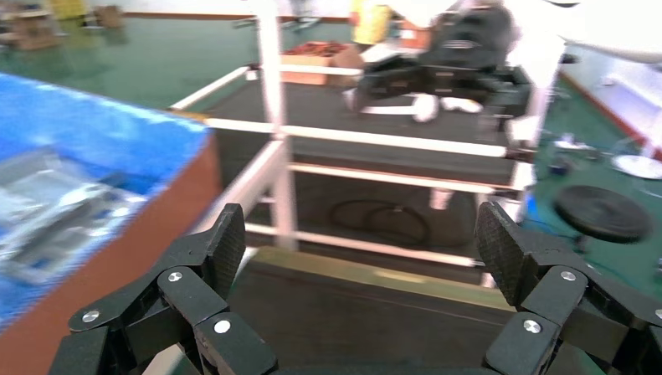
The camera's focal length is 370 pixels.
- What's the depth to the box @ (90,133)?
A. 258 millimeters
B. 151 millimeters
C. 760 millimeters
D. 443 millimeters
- D. 443 millimeters
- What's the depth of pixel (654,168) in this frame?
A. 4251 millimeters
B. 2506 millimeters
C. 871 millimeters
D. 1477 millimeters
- B. 2506 millimeters
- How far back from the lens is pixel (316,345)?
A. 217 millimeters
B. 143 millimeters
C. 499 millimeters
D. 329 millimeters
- C. 499 millimeters
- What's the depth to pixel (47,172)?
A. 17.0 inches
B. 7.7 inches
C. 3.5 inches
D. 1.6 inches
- A. 17.0 inches
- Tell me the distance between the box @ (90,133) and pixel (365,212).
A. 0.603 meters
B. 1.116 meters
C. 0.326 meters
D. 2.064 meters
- B. 1.116 meters
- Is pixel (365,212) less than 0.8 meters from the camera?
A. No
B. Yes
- A. No
